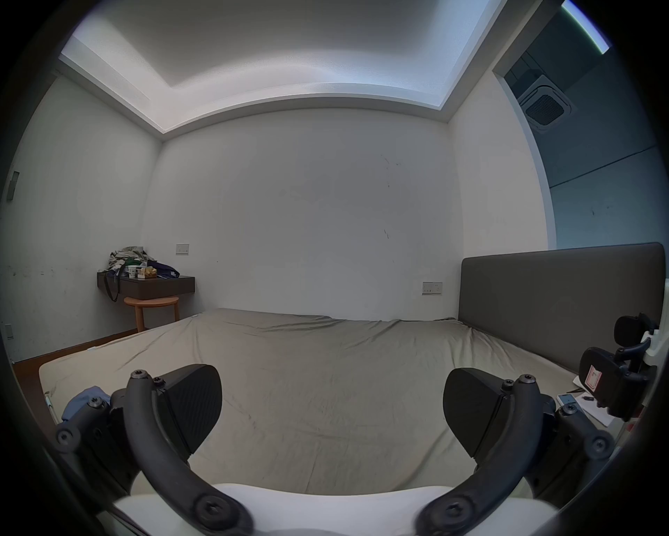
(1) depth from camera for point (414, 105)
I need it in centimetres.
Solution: About 130.3 cm from the camera.
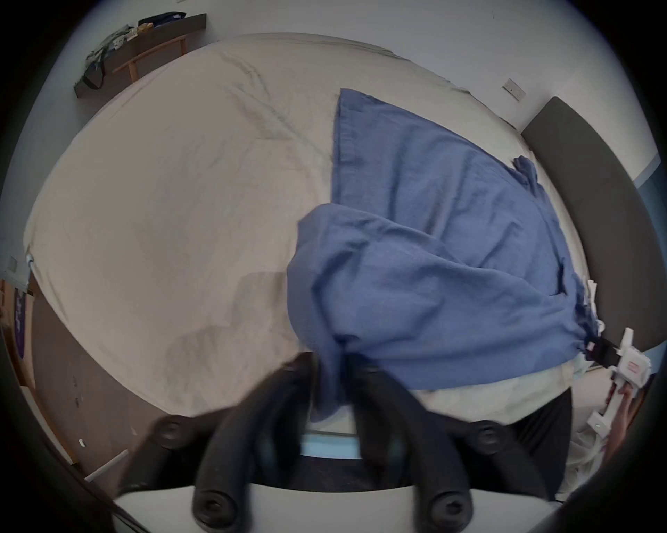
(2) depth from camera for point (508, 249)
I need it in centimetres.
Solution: About 19.8 cm from the camera.
